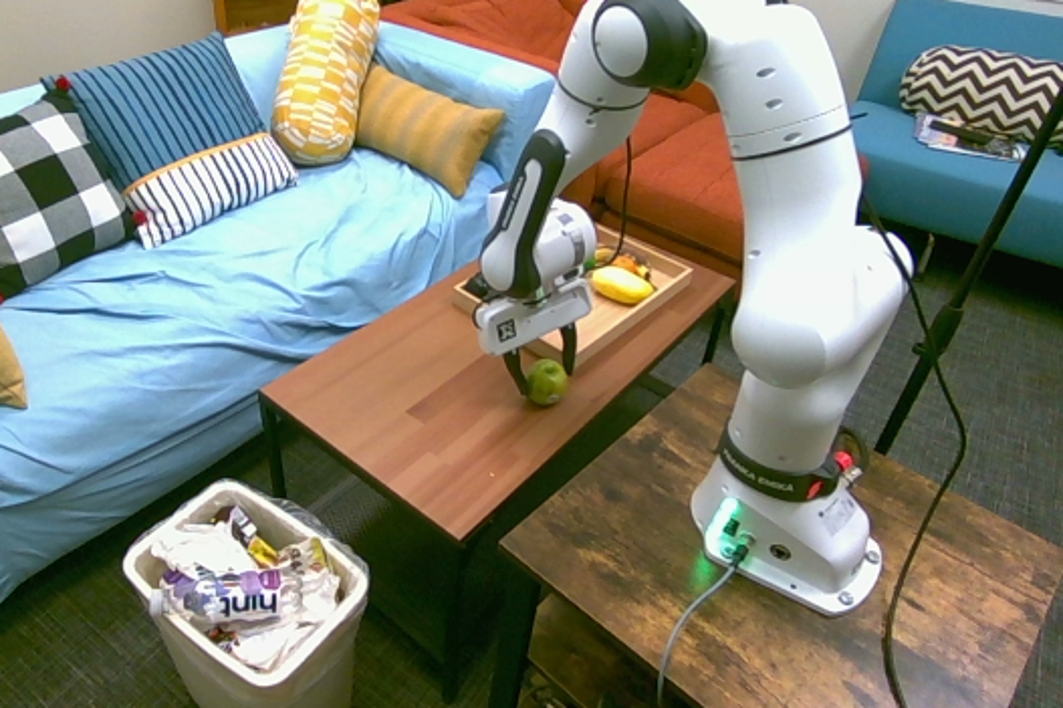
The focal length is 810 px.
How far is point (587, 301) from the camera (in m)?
1.298
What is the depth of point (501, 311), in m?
1.236
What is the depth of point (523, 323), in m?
1.259
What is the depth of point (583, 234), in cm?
112.4
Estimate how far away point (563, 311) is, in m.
1.285
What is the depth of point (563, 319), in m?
1.289
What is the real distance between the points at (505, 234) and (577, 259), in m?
0.125
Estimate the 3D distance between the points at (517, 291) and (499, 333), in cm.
16.5
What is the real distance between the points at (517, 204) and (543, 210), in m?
0.039
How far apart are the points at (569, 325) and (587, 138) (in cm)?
41.7
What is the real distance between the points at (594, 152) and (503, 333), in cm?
36.5
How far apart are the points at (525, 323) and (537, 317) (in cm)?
2.3
